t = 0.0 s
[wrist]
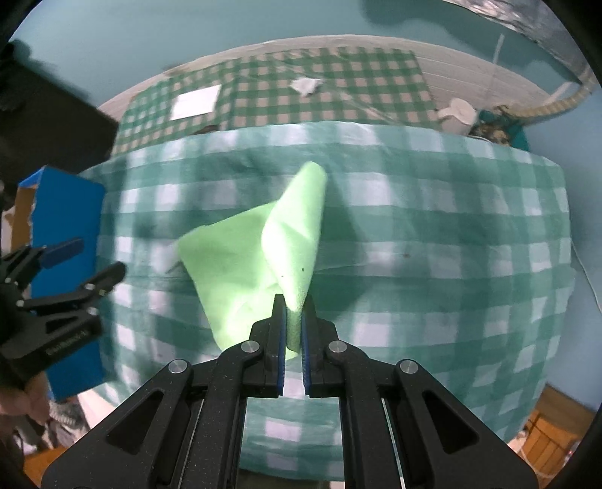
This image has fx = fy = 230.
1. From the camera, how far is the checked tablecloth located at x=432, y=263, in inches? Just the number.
6.7
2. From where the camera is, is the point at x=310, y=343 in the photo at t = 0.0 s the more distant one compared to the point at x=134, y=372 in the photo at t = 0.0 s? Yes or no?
no
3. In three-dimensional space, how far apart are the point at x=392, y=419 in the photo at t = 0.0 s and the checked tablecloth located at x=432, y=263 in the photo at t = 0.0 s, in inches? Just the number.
6.0
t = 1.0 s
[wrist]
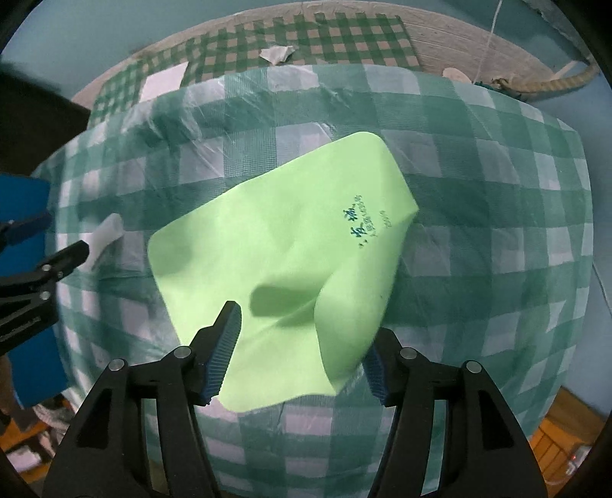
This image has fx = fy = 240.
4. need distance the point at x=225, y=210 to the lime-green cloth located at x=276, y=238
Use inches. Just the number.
1.4
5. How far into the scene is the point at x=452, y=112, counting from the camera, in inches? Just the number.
4.5
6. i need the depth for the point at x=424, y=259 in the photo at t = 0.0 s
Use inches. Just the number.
6.8
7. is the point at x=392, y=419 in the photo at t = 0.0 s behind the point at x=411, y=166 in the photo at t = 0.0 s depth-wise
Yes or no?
no
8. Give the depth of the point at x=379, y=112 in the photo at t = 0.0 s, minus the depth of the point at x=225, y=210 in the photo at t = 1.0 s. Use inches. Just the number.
15.2
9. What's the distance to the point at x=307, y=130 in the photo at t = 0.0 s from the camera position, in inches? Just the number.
7.9
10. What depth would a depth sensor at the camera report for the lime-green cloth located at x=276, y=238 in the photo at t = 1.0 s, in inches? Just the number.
5.2
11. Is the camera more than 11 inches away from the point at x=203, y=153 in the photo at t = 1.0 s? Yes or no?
no
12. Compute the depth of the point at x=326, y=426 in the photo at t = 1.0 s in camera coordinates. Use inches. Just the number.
5.2
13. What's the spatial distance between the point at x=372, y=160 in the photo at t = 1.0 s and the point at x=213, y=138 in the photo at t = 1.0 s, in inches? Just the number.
4.0
